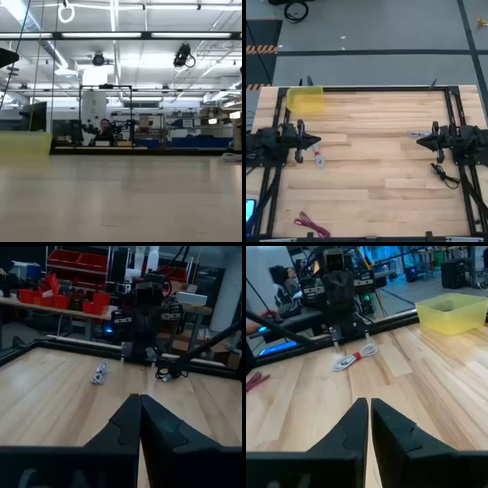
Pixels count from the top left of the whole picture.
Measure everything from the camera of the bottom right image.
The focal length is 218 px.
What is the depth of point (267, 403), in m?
0.50
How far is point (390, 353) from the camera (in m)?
0.57
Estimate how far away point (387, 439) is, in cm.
7.4
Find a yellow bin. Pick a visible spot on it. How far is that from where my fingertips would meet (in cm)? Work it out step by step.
Where the fingertips would meet: at (371, 405), depth ~ 10.9 cm
Yellow bin: at (453, 312), depth ~ 53.7 cm
Forward = object depth - fingertip depth = 53.7 - 10.9 = 42.8 cm
Right of the fingertips ~ 24.6 cm
Down from the fingertips ~ -15.8 cm
Straight-line distance = sqrt(forward**2 + right**2 + down**2) = sqrt(42.8**2 + 24.6**2 + (-15.8)**2) = 51.8 cm
